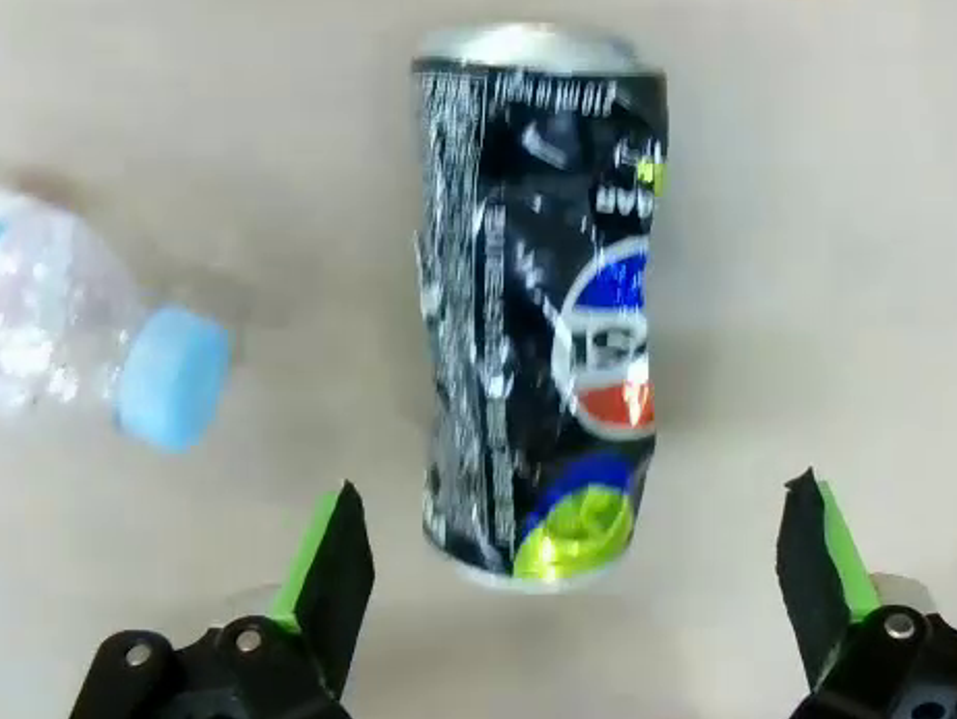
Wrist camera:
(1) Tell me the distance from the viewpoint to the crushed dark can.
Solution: Approx. 142 millimeters.
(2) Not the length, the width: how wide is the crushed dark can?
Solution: Approx. 46 millimeters.
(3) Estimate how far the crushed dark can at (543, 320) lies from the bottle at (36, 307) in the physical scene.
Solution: Approx. 111 millimeters.
